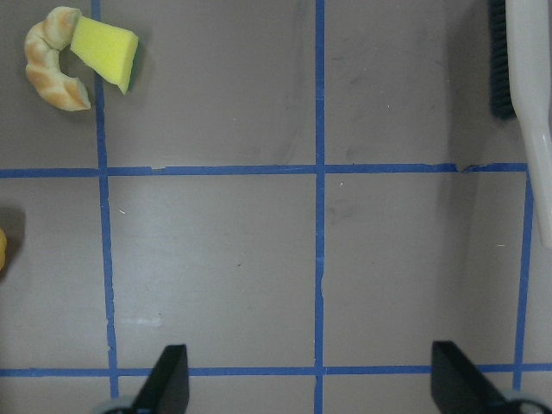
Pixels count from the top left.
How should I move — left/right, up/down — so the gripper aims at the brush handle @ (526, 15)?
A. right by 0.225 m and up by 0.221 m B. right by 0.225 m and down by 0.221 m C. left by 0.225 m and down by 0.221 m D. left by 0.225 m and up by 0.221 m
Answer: A.
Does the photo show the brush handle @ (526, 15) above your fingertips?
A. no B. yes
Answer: B.
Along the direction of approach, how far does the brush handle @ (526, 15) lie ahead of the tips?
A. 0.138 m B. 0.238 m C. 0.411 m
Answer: B.
